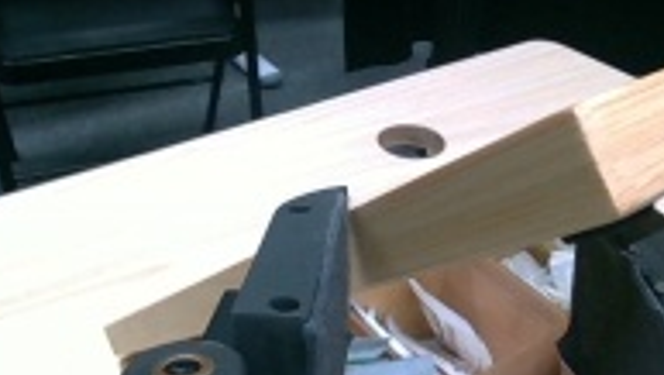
Question: Taking the point at (352,12) as the closer one, how much farther is the point at (263,53) (m)? Use a full sentence.
Answer: The additional distance from the camera to the point at (263,53), beyond the point at (352,12), is 0.34 metres.

Question: From where this photo was taken, how far away is the point at (197,232) (m)? Use a full sentence.
Answer: In this image, the depth of the point at (197,232) is roughly 0.45 metres.

Question: what is distance of the point at (221,104) to the camera
(Unit: m) Use a full sentence.
Answer: The point at (221,104) lies at roughly 1.85 metres from the camera.

Question: Which is nearer to the camera, would you say: the point at (270,84) or the point at (115,256)? Use a full sentence.
Answer: When the point at (270,84) and the point at (115,256) are compared by distance to the camera, the closer is the point at (115,256).

Question: Distance from the point at (270,84) to the point at (263,53) (m)? Use a full sentence.
Answer: Measured in 3D, the distance from the point at (263,53) to the point at (270,84) is 0.21 metres.

Question: How far away does the point at (197,36) sit from the point where this was shot (m)? Use a full sentence.
Answer: In this image, the depth of the point at (197,36) is roughly 1.23 metres.

